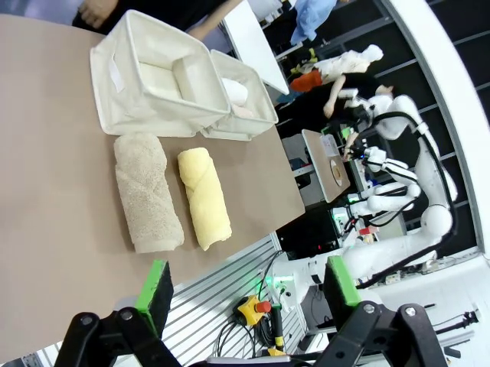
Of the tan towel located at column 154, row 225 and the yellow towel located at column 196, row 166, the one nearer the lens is the tan towel.
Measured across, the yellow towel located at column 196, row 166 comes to 7.2 cm.
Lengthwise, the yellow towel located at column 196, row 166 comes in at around 20.3 cm.
